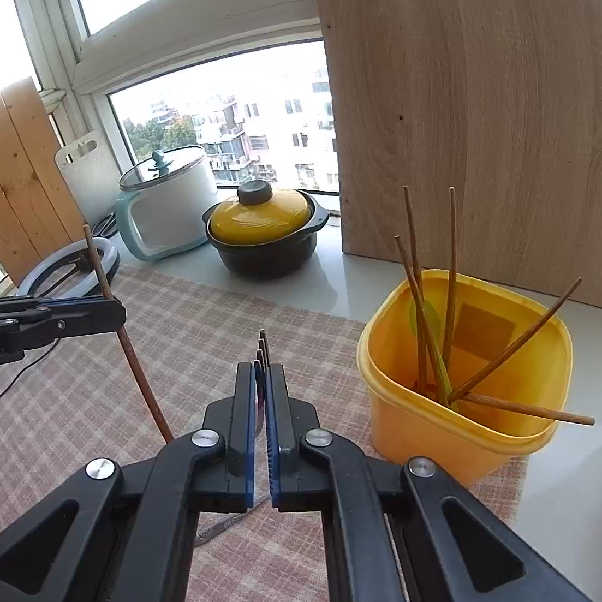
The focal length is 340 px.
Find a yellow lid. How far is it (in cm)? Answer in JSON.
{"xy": [261, 215], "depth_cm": 44.3}
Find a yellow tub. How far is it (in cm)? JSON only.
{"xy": [473, 442], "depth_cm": 13.5}
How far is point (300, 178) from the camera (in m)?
0.62
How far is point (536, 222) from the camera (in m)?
0.30
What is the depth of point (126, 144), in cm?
77.8
